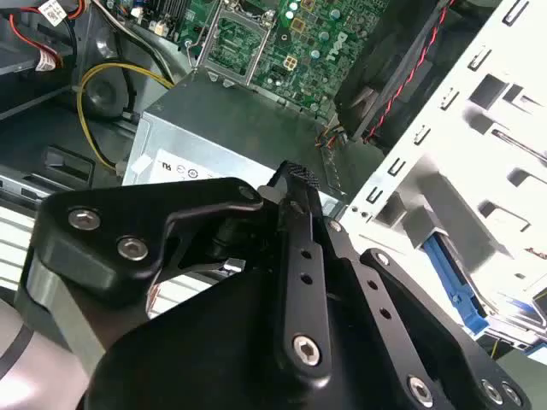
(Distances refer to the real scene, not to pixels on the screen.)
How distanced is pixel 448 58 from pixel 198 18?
21.9cm

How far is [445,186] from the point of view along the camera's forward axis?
1.179 ft

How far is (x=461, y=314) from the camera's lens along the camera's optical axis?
0.980 ft

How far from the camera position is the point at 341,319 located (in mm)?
86

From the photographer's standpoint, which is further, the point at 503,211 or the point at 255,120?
the point at 503,211

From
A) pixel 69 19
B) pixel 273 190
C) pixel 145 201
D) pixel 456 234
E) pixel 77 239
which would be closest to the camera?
pixel 77 239

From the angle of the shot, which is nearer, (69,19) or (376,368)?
(376,368)

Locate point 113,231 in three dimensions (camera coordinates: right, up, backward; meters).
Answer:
(-0.034, -0.006, -0.073)

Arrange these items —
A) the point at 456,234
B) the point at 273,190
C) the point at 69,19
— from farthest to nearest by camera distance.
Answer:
the point at 456,234 → the point at 69,19 → the point at 273,190

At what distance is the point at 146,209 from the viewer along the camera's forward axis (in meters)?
0.08

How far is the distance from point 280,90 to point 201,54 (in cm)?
8.1

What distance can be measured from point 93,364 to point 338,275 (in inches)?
2.66

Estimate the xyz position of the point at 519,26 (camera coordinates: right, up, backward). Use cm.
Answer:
(11.4, 8.1, -15.5)

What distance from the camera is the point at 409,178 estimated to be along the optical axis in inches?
15.17

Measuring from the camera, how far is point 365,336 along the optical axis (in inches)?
3.14

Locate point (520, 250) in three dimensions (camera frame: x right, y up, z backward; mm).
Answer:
(329, -62, -443)

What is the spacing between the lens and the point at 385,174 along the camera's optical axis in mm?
200

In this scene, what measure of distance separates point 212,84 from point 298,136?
87 mm

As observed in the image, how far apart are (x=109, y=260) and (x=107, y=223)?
12 mm

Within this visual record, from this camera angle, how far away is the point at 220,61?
12.24 inches

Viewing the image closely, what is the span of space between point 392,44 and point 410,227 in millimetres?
256

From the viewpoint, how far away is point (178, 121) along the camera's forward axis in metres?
0.21

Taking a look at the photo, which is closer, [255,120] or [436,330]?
[436,330]
